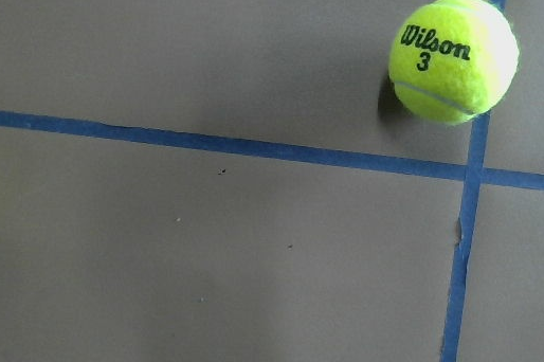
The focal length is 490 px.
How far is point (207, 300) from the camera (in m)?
0.32
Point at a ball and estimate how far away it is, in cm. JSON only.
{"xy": [454, 55], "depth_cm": 24.6}
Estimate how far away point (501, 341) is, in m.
0.31
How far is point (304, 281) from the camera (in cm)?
31.7
